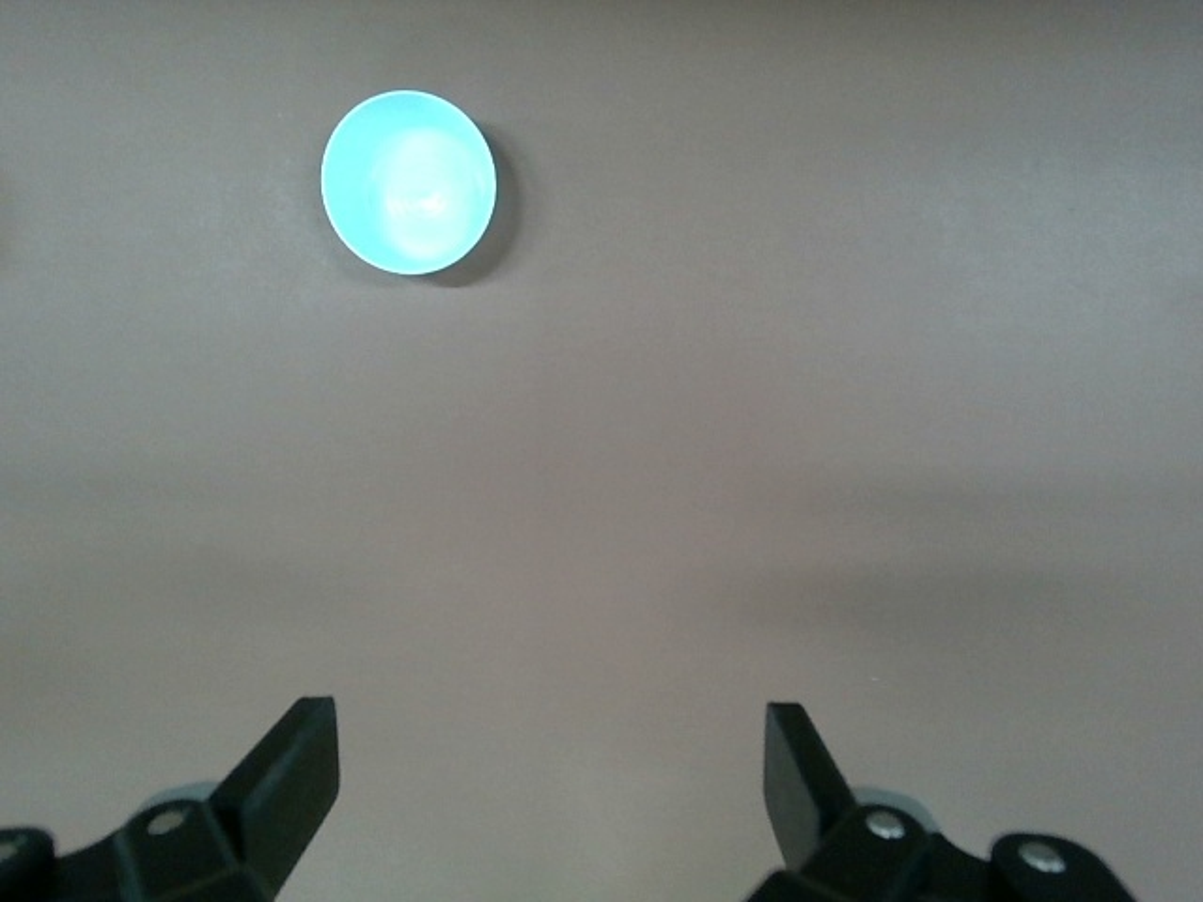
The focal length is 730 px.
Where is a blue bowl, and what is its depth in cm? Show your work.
Position in the image: (410, 185)
Opposite edges: (409, 91), (409, 275)
Span in the image = 275 − 91 = 184 px
Real span ≈ 12.3 cm
Distance from the camera = focal length × real span / span in the image = 730 × 12.3 / 184 = 48.8 cm
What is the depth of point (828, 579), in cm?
56.7
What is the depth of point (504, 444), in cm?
56.1
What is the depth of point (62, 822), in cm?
61.9
